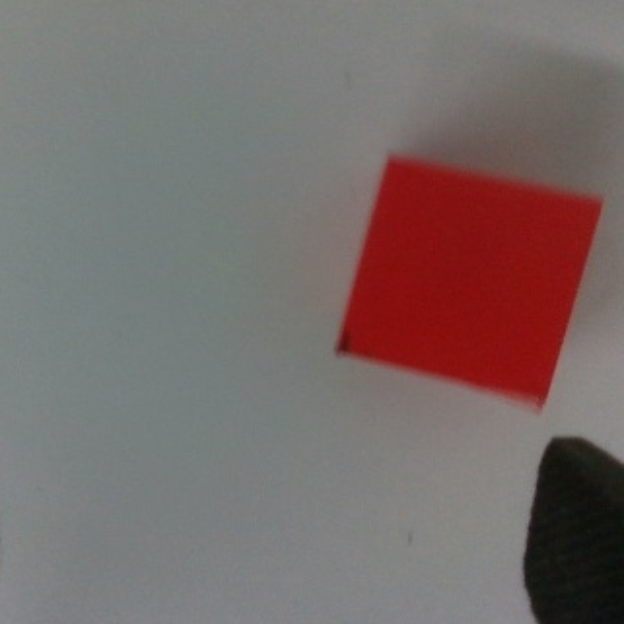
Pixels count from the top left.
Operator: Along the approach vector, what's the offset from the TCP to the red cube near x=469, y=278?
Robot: ~3.4 inches.
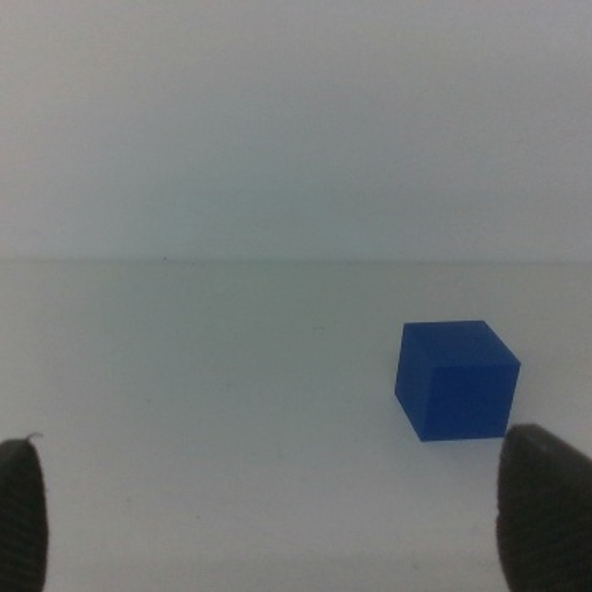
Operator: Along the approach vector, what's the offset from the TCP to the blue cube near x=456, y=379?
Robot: ~10.6 inches.
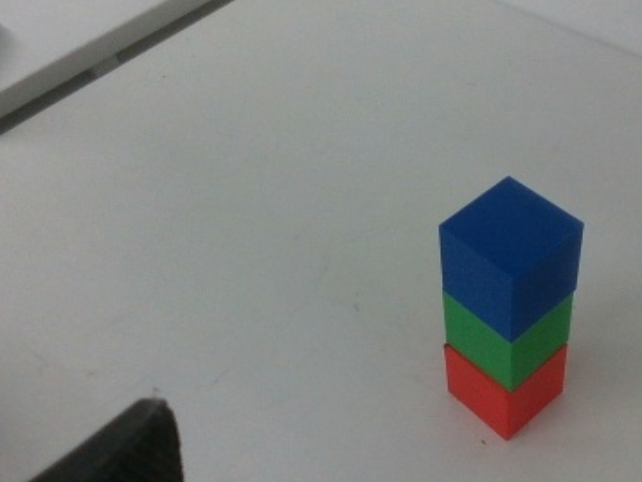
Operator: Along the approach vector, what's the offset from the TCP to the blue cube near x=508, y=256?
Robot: ~9.9 inches.
